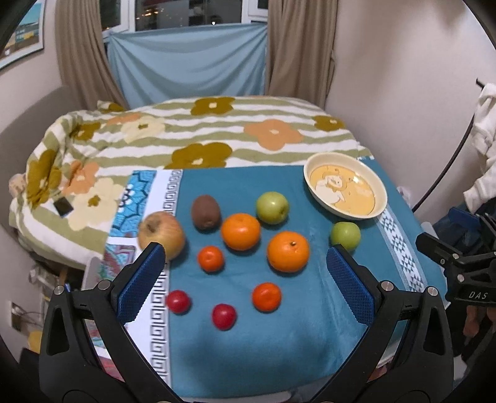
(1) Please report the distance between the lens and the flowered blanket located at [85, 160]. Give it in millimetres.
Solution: approximately 720 mm
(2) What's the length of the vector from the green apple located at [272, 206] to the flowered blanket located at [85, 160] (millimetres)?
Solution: approximately 994 mm
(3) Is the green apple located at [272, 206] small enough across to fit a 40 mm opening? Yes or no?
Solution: no
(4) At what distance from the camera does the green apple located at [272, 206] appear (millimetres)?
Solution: approximately 294 mm
